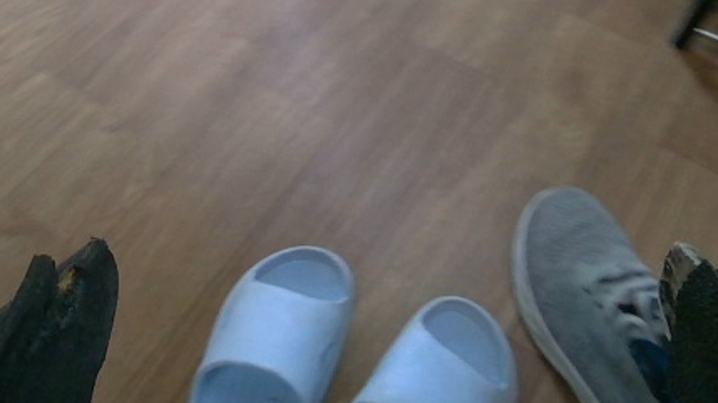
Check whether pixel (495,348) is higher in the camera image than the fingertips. No.
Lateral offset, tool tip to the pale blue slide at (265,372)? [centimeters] 4.7 centimeters to the left.
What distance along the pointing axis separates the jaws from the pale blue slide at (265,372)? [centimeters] 22.7 centimeters.
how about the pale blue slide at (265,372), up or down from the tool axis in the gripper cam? Down.
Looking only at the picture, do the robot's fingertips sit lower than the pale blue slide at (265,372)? No.
